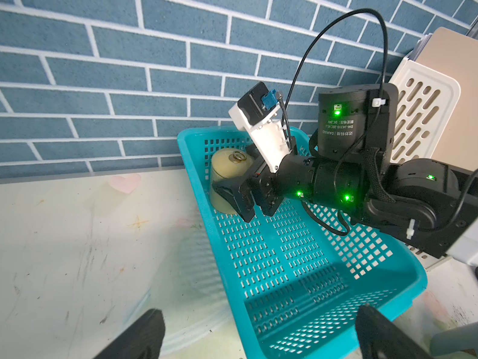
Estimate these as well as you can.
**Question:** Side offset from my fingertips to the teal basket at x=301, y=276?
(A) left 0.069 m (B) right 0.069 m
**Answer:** (B) right 0.069 m

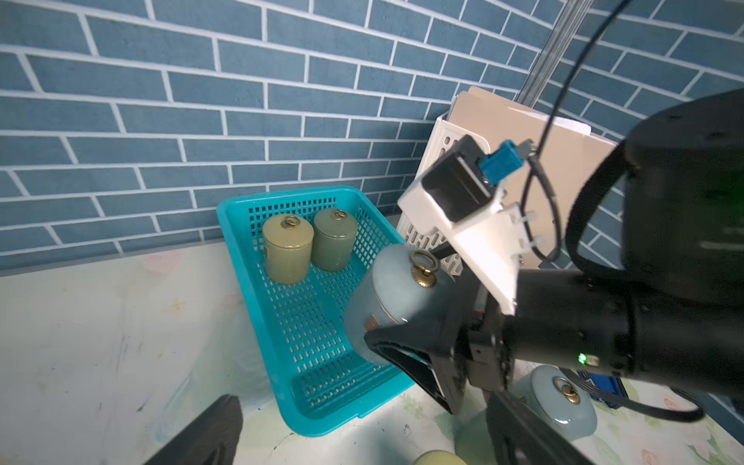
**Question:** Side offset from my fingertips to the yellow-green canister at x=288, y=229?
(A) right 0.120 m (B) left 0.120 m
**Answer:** (B) left 0.120 m

